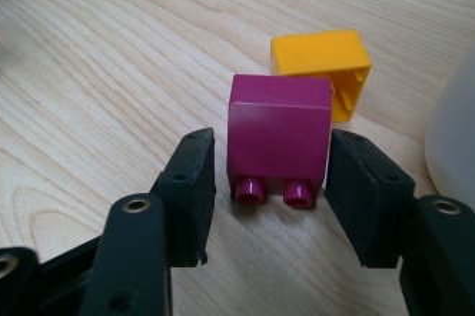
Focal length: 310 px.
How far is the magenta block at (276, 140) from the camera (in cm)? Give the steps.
Physical span ≈ 2.7 cm
Endpoints: (228, 139), (329, 143)
Span in pixels = √((329 - 228)² + (143 - 139)²) = 101 px
Distance from the camera = focal length · physical span / span in pixels = 310 · 2.7 / 101 = 8.3 cm
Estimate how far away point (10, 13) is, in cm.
18.4
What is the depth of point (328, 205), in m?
0.11
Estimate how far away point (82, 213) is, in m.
0.11
